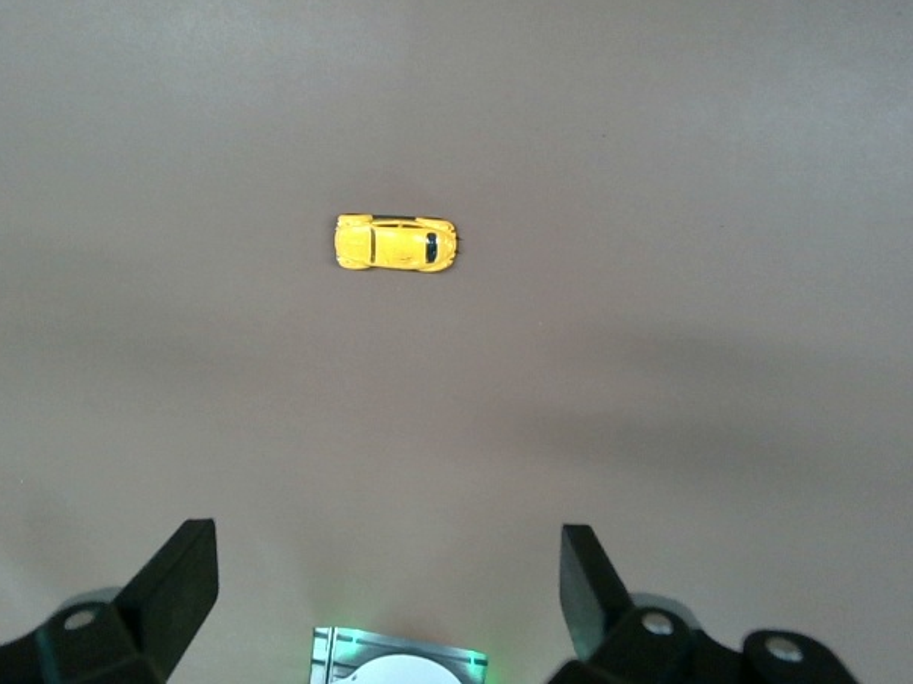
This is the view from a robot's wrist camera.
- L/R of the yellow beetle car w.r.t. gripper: left
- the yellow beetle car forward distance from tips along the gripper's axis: 346 mm
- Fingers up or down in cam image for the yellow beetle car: up
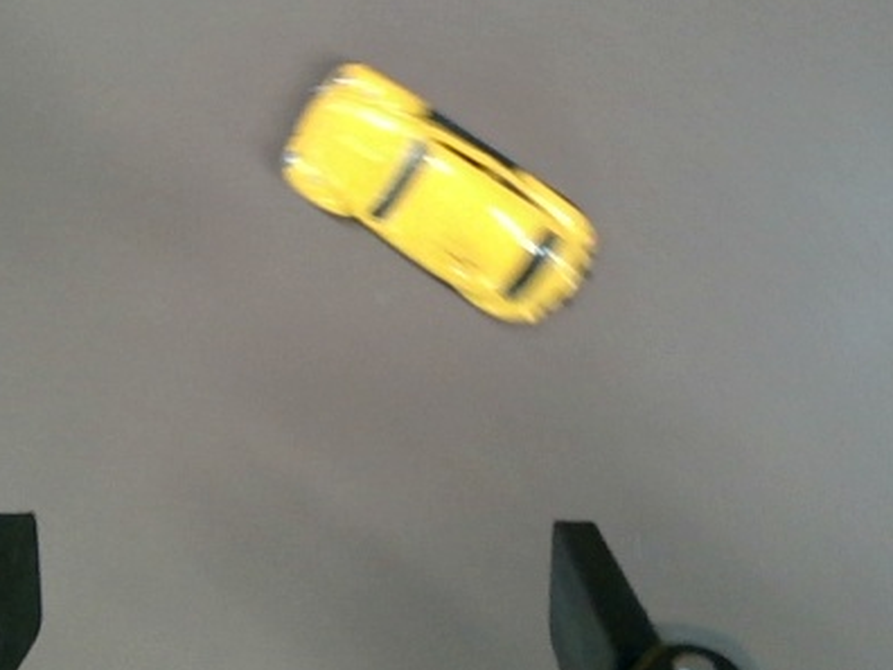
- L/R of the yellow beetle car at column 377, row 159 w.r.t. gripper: right
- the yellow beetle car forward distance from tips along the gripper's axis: 111 mm
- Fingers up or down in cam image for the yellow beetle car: up
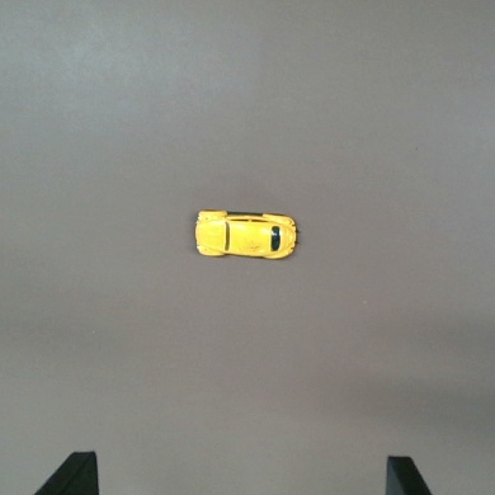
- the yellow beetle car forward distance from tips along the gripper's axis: 352 mm
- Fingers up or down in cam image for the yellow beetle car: up
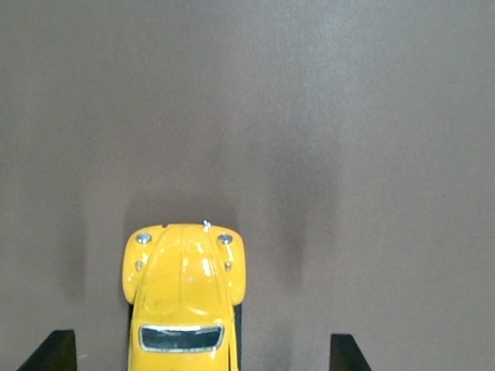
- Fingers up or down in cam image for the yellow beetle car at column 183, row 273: up
